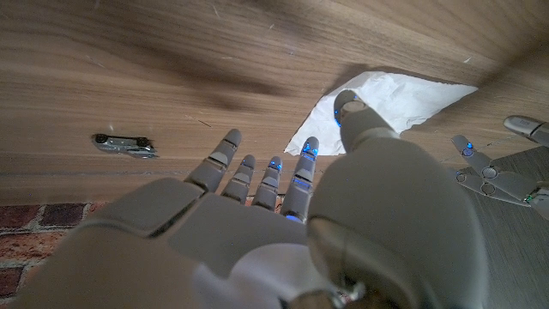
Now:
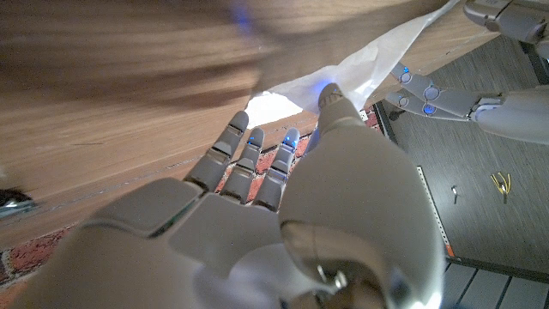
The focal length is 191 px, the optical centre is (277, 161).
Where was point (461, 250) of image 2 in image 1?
out of view
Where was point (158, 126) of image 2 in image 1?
[242, 126]
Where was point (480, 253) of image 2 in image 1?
out of view
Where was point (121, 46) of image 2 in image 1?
[257, 70]
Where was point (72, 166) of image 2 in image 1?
[184, 137]
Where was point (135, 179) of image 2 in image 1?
hidden
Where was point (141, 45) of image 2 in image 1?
[266, 72]
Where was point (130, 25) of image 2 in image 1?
[267, 61]
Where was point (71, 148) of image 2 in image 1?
[195, 123]
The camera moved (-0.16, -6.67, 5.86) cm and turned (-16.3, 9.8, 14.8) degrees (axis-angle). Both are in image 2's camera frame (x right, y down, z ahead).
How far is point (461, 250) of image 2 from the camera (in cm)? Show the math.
Match in image 1: out of view, so can't triangulate
Depth by eye ~ 180.1 cm
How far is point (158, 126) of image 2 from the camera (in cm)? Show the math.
Match in image 1: (242, 126)
Lens distortion: small
Corrected for the turn = (242, 126) rotated by (16.3, -9.8, -14.8) degrees = (185, 79)
Disparity in y = 79 - 126 = -47 px
Pixels from centre = 79 - 161 = -82 px
Depth = (focal length * move down - pixels from centre * move ahead) / disparity = (191 * (-6.67) - (-82) * 5.86) / (-47) = (-1273.97 - (-480.52)) / (-47) = -793.45 / (-47) = 16.9 cm
